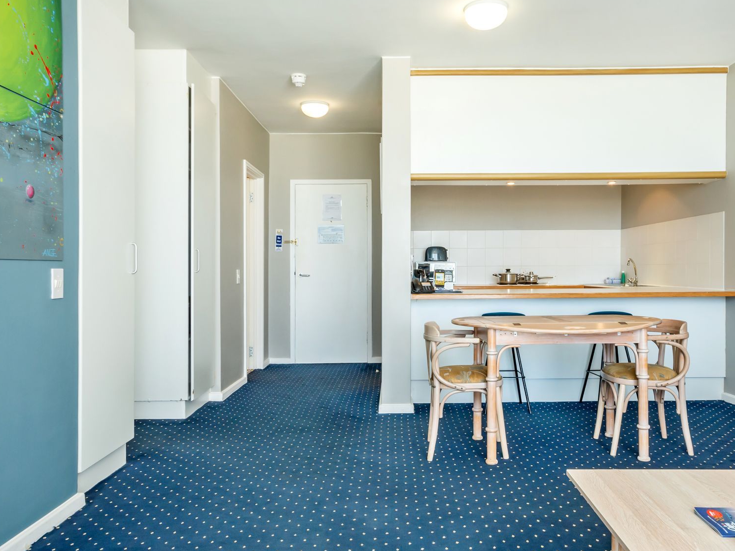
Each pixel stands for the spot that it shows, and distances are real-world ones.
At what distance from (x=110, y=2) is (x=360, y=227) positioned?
12.2 feet

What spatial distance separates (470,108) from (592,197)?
2.39 m

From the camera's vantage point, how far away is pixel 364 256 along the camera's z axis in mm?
6267

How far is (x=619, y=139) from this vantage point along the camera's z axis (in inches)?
168

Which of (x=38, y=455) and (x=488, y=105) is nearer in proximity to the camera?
(x=38, y=455)

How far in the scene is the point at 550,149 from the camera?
4289mm

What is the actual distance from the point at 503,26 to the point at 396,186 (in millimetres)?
1384

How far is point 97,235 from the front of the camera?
2670mm

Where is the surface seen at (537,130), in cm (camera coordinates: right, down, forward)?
(145, -123, 429)

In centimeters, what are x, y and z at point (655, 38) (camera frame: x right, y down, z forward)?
(214, -176, 369)

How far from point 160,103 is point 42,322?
7.03ft

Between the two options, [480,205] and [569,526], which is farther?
[480,205]

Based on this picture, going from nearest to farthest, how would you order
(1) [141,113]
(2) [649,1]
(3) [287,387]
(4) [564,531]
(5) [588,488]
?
(5) [588,488], (4) [564,531], (2) [649,1], (1) [141,113], (3) [287,387]

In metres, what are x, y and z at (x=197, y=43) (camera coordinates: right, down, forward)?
(-1.26, -1.74, 3.92)

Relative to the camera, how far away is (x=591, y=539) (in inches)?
81.7

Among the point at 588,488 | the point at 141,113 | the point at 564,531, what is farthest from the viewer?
the point at 141,113

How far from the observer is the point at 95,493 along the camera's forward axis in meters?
2.74

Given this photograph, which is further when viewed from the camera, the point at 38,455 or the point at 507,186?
the point at 507,186

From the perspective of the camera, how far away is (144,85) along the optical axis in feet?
12.7

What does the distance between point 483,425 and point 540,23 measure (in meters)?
2.87

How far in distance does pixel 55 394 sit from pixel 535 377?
3451 mm

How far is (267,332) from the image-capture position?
6282mm

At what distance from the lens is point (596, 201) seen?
230 inches
